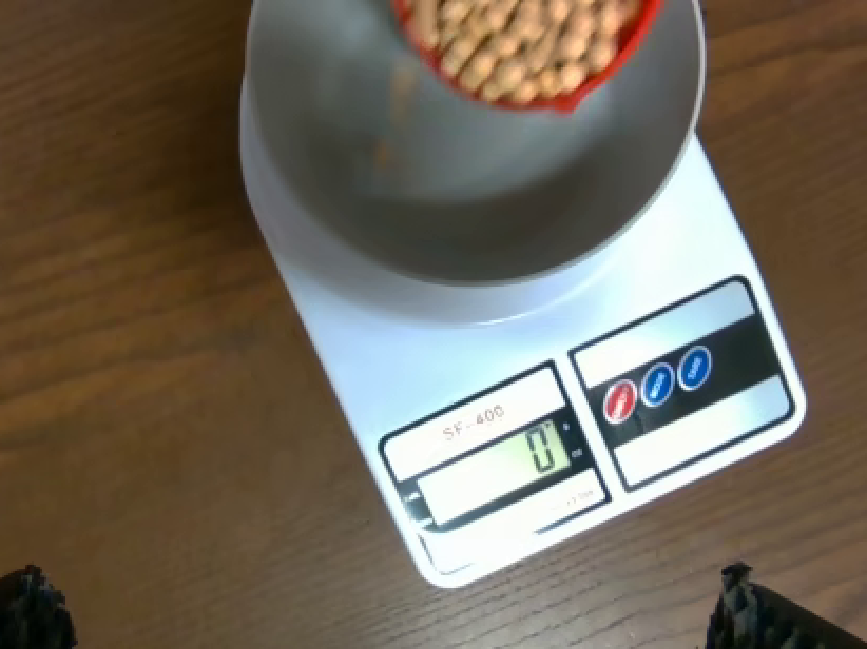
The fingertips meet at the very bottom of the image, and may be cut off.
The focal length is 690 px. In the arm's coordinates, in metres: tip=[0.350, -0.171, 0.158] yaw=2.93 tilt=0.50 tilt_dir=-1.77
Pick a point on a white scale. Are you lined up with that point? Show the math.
White scale: pixel (557, 392)
Going straight down, the gripper lands at: (391, 496)
Gap right in the image ≈ 0.059 m
Gap up in the image ≈ 0.036 m
Image right, in the arm's axes = (cos(yaw), sin(yaw)) = (cos(2.93), sin(2.93)) = (-0.978, 0.210)
Image up, in the arm's axes = (-sin(yaw), cos(yaw)) = (-0.210, -0.978)
Move = gap right × image right + gap up × image up = 0.059 × (-0.978, 0.210) + 0.036 × (-0.210, -0.978) = (-0.065, -0.023) m
Goal = tip + move = (0.350, -0.171) + (-0.065, -0.023) = (0.285, -0.194) m
Distance to move = √((-0.065)² + (-0.023)²) = 0.069 m
Lined up (within 0.02 m)? 0.069 ≥ 0.02, so no
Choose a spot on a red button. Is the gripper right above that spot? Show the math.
Red button: pixel (619, 407)
Going straight down, the gripper lands at: (391, 496)
Gap right in the image ≈ 0.080 m
Gap up in the image ≈ 0.032 m
Image right, in the arm's axes = (cos(yaw), sin(yaw)) = (cos(2.93), sin(2.93)) = (-0.978, 0.210)
Image up, in the arm's axes = (-sin(yaw), cos(yaw)) = (-0.210, -0.978)
Move = gap right × image right + gap up × image up = 0.080 × (-0.978, 0.210) + 0.032 × (-0.210, -0.978) = (-0.085, -0.014) m
Goal = tip + move = (0.350, -0.171) + (-0.085, -0.014) = (0.265, -0.185) m
Distance to move = √((-0.085)² + (-0.014)²) = 0.086 m
Lined up (within 0.02 m)? 0.086 ≥ 0.02, so no
